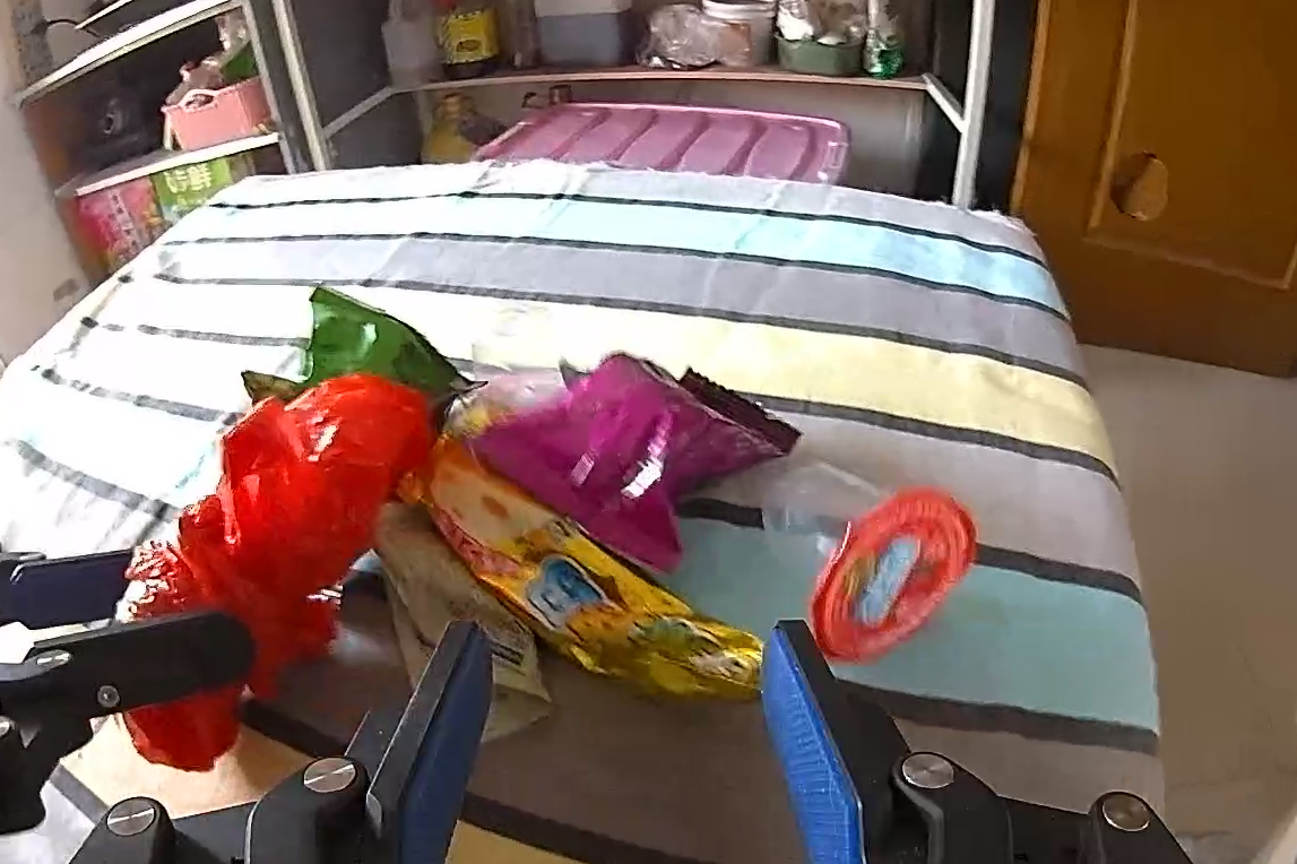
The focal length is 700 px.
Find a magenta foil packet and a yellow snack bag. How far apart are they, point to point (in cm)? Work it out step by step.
Magenta foil packet: pixel (628, 445), depth: about 17.4 cm
Yellow snack bag: pixel (553, 577), depth: about 16.1 cm
Difference across the image: about 3.6 cm
Depth difference = 17.4 - 16.1 = 1.3 cm
Distance = sqrt(difference across the image^2 + depth difference^2) = sqrt(3.6^2 + 1.3^2) = 3.8 cm
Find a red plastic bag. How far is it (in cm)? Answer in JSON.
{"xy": [314, 465], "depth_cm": 14.4}
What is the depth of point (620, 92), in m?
1.11
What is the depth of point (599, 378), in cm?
18.2
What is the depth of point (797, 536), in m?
0.19
